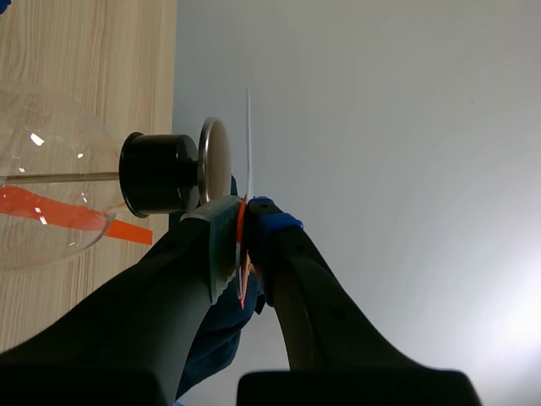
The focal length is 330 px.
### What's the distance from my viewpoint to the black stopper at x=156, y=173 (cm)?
13.7 cm

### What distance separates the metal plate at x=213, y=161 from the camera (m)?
0.142 m

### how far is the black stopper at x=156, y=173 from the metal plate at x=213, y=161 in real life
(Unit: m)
0.024 m

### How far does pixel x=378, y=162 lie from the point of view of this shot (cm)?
104.2 cm

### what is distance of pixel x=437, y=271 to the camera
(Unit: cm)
123.5 cm

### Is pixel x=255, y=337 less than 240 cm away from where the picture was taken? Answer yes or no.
Yes

